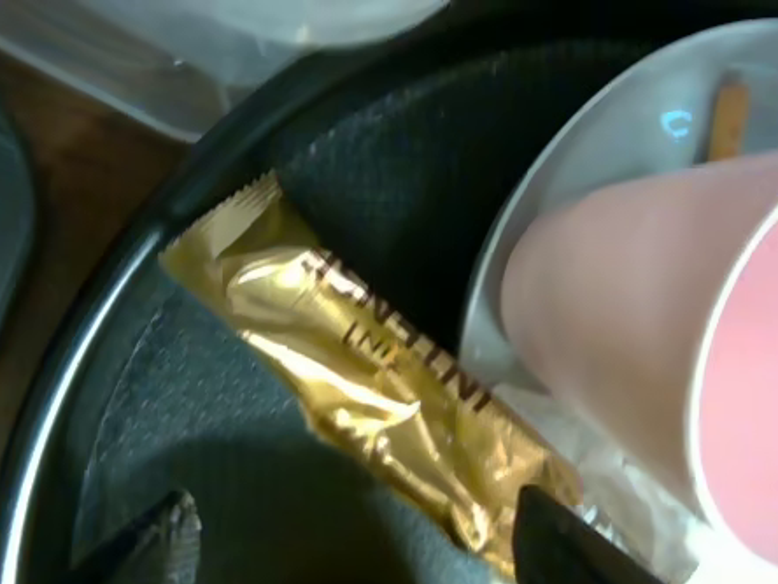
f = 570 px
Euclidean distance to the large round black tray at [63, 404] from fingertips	7.6 centimeters
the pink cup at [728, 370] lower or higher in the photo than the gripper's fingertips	higher
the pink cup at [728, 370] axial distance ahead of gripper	4.0 centimeters
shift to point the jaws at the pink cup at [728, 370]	8.5 centimeters right; 0.4 centimeters up
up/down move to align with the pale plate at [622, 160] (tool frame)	4.0 centimeters up
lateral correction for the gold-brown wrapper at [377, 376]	0.5 centimeters right
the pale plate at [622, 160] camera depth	16.8 centimeters
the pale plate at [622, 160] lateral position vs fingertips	7.8 centimeters right
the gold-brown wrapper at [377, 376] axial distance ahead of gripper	4.3 centimeters
